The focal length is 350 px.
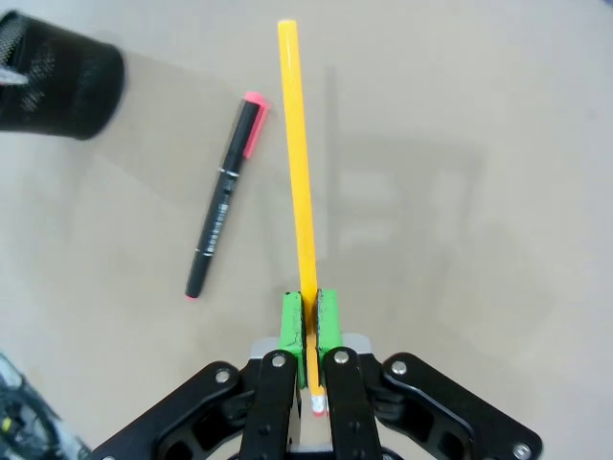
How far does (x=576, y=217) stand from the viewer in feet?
0.530

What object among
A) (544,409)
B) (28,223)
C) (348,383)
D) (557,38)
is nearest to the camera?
(348,383)

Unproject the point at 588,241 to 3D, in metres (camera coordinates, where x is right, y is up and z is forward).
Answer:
(0.171, -0.001, 0.161)

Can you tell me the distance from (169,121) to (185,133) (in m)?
0.016

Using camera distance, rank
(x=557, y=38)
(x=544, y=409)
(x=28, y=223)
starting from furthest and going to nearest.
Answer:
(x=28, y=223), (x=544, y=409), (x=557, y=38)

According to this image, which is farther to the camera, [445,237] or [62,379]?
[62,379]

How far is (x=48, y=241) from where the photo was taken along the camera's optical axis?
0.248 m

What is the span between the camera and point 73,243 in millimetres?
240

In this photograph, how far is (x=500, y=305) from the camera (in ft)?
0.587

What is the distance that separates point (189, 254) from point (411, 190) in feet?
0.466

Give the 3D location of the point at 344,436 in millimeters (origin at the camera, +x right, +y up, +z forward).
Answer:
(9, -47, 73)

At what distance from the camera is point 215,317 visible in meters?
0.218

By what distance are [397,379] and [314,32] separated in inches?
7.28

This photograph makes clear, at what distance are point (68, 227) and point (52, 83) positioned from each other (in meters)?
0.130

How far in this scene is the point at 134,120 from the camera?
21.2 cm

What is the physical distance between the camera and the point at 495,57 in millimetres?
159

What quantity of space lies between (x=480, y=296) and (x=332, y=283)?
0.285 ft

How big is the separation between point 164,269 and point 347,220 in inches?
5.00

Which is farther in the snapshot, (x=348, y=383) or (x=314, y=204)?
(x=314, y=204)

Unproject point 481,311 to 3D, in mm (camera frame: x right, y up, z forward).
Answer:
(101, -43, 182)

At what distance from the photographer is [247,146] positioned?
0.194 m

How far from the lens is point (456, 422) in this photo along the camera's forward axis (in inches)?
2.97
